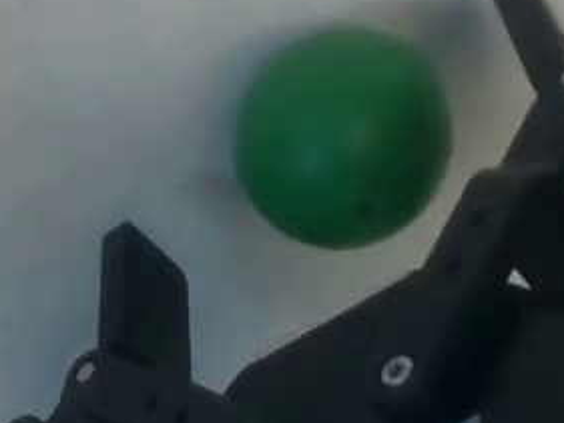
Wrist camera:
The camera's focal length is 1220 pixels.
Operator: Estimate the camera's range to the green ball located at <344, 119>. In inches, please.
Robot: Roughly 9 inches.
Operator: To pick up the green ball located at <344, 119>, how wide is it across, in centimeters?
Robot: Roughly 4 centimeters.
